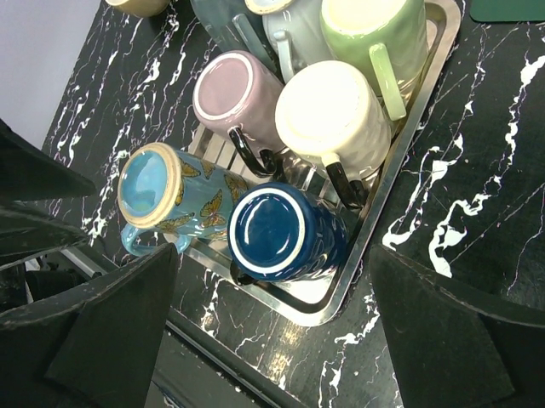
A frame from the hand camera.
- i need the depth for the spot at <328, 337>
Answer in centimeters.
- It's about 31.9 cm away.
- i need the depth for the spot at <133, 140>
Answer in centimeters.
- It's about 51.0 cm away.
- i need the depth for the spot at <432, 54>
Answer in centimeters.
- It's about 31.5 cm away.
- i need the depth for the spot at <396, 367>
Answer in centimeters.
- It's about 11.6 cm away.
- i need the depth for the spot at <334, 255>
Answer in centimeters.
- It's about 29.8 cm away.
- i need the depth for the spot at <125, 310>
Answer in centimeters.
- It's about 9.9 cm away.
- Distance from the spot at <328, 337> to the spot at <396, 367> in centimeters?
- Best guess: 21.4 cm.
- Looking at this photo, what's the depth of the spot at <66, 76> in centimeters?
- Roughly 64.8 cm from the viewpoint.
